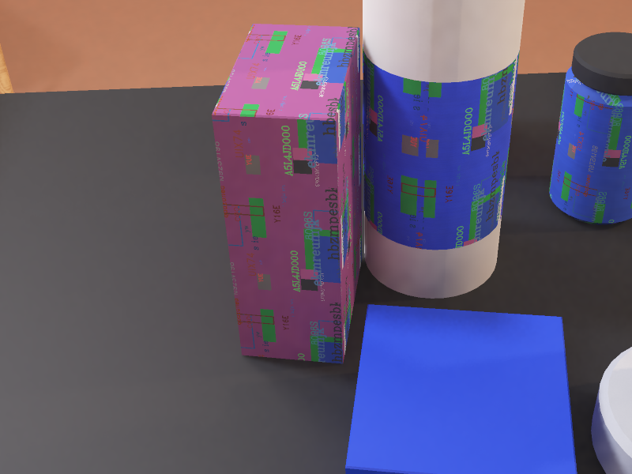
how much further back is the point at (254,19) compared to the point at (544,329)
approximately 81.6 inches
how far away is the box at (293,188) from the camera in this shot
approximately 18.7 inches
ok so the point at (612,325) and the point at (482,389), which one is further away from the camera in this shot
the point at (612,325)
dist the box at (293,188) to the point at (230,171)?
approximately 1.3 inches
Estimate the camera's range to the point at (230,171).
approximately 18.7 inches
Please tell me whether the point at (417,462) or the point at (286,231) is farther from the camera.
the point at (286,231)
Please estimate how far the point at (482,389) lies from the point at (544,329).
approximately 2.2 inches
